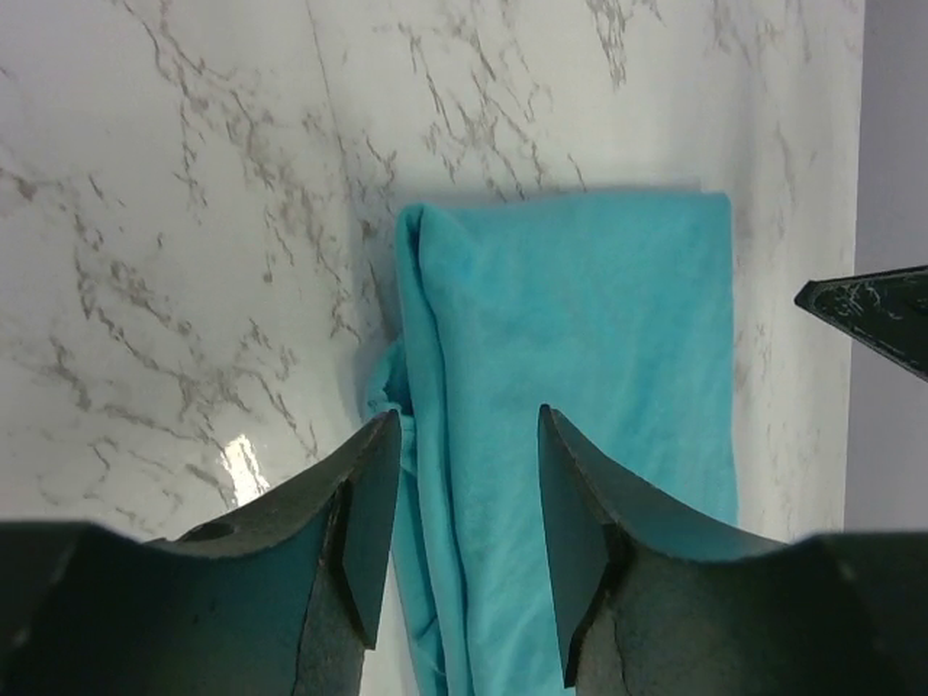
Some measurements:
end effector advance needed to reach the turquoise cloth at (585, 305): 82 mm.
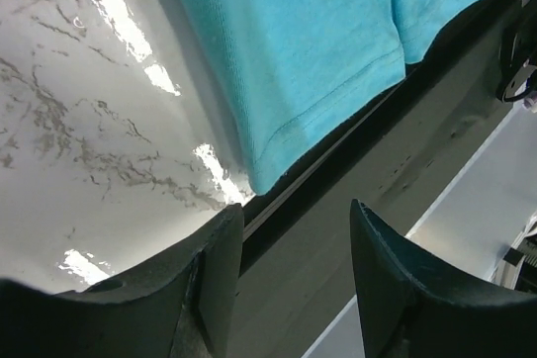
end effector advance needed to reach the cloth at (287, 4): 51 mm.
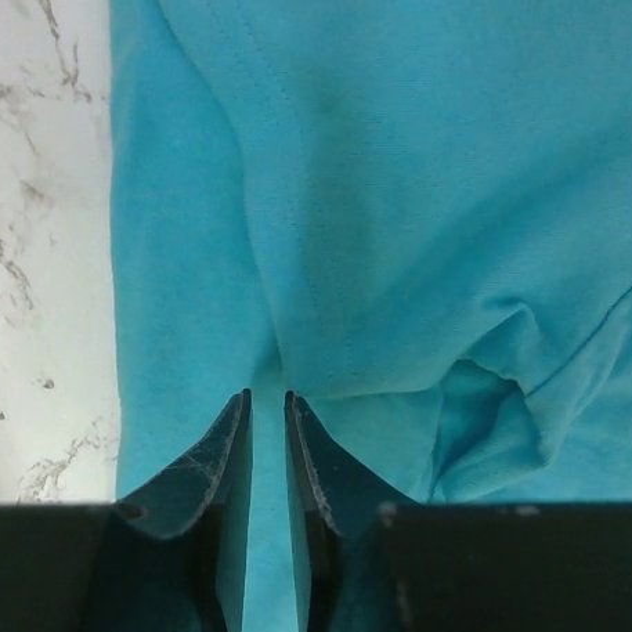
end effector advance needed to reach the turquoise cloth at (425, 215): 35 mm.
